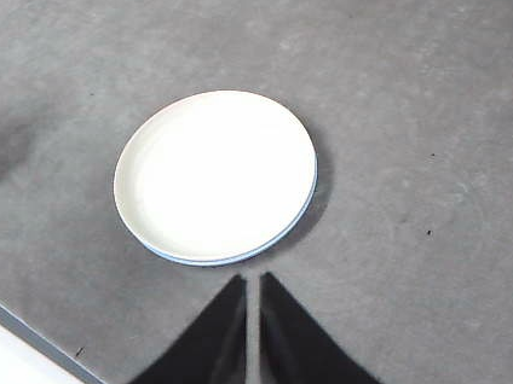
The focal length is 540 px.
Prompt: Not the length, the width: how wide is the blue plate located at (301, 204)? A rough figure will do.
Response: around 8 in

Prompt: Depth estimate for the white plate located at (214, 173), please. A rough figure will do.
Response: around 22 in

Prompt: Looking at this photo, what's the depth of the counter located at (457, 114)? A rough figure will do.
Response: around 22 in

